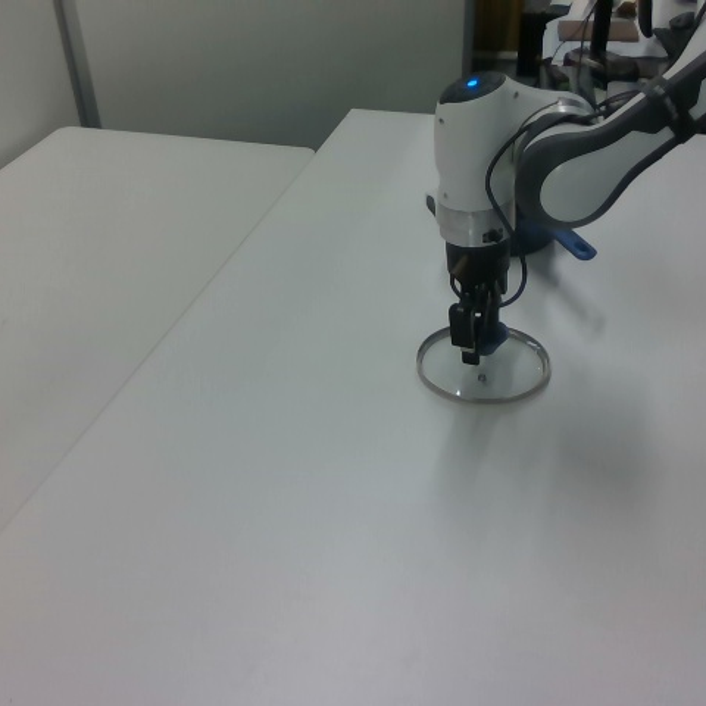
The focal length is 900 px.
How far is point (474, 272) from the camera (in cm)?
105.2
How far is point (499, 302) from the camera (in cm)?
115.1
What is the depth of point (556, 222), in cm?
90.7
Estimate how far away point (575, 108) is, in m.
0.938
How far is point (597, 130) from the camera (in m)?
0.866
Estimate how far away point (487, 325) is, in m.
1.181
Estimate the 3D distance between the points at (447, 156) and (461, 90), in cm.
7.0
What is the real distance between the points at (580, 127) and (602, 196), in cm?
7.4
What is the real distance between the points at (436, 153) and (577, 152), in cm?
17.2
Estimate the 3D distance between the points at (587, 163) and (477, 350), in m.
0.312
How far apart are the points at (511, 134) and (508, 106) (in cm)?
3.2
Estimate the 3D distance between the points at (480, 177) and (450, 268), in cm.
13.8
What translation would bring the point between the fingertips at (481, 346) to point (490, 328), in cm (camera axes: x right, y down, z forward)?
1.6, -2.3, 2.1
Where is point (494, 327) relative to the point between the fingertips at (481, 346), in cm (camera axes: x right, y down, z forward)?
2.1, -2.5, 1.6
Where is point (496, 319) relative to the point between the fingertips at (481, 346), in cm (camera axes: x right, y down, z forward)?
2.1, -3.5, 0.7
